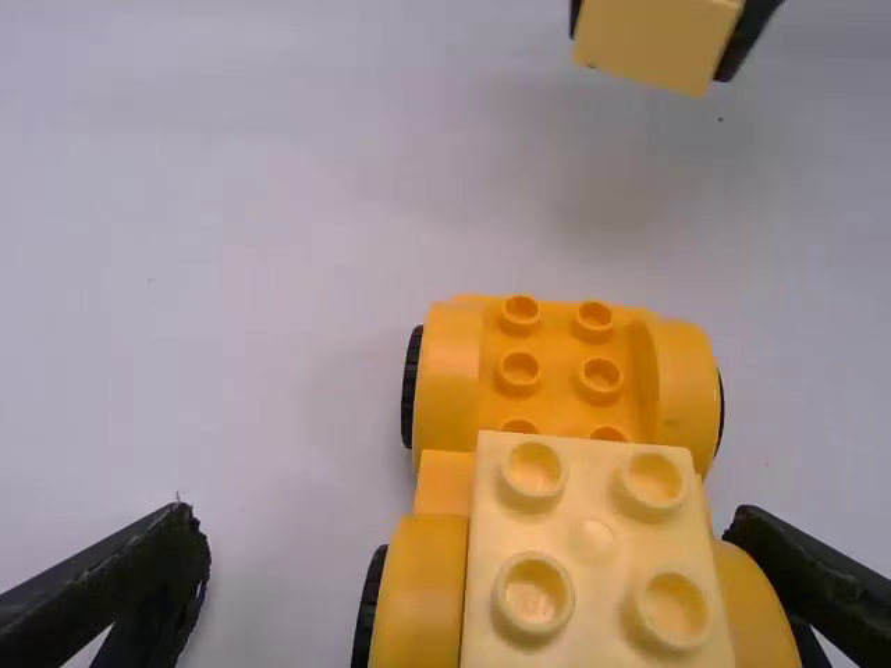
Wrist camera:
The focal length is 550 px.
If this photo were rotated a quarter turn anticlockwise, which part would the pale yellow block at (592, 543) end up in, top or bottom? top
Of the statements the wheeled chassis at (557, 369) is nearer or the pale yellow block at (592, 543) is nearer, regarding closeness to the lens, which one is an error? the wheeled chassis is nearer
Would the wheeled chassis at (557, 369) have a smaller row number than the pale yellow block at (592, 543) in an image array where row 0 is the top? yes
Sorting the wheeled chassis at (557, 369) and the pale yellow block at (592, 543) by pixel row counted from the top, smallest first, which ends up first in the list: the wheeled chassis at (557, 369) or the pale yellow block at (592, 543)? the wheeled chassis
If someone wrongly assumed the pale yellow block at (592, 543) and the wheeled chassis at (557, 369) were equally far from the camera, would they underestimate or overestimate how big the pale yellow block at (592, 543) is compared with the wheeled chassis at (557, 369)? overestimate
